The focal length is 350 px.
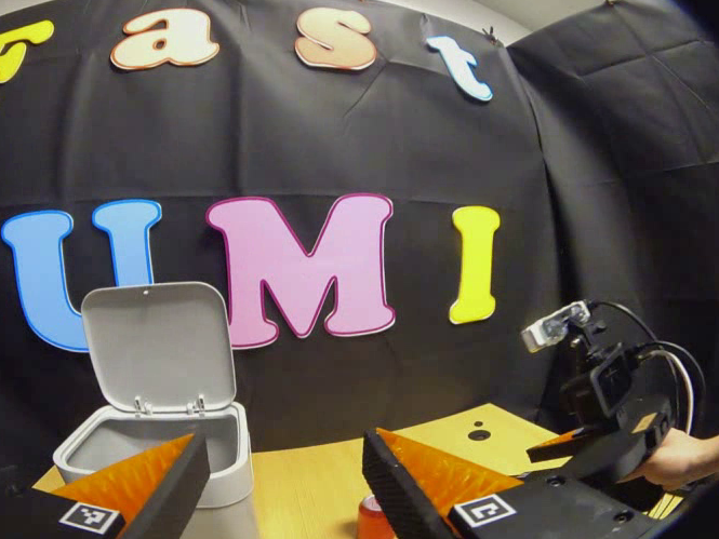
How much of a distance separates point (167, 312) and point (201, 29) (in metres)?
0.71

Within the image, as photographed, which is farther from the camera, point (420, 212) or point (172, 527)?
point (420, 212)

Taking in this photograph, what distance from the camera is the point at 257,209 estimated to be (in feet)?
1.97

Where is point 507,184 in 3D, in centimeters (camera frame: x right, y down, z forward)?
(40.1, -25.0, 83.4)

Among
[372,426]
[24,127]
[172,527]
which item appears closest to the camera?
[172,527]

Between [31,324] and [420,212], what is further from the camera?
[420,212]

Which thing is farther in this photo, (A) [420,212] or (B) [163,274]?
(A) [420,212]

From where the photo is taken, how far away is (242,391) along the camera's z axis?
2.072 ft

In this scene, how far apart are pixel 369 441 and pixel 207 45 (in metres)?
0.82

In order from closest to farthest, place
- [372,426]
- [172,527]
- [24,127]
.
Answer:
1. [172,527]
2. [24,127]
3. [372,426]

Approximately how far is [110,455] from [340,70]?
0.92 metres

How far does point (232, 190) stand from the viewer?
1.908 feet

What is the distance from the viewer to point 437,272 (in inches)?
29.81

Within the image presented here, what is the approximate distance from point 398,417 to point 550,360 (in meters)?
0.55

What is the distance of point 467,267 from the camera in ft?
2.59

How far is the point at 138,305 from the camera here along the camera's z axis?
0.36 meters

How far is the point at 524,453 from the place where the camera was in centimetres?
63.2

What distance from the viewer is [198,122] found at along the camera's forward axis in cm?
55.1

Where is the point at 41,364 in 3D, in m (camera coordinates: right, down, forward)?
(-0.620, 0.222, 0.446)

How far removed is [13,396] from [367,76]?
1.16 m

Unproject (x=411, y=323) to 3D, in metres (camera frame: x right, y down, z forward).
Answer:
(0.117, 0.132, 0.747)

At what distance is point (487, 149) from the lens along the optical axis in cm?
80.7

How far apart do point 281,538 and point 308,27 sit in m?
1.19
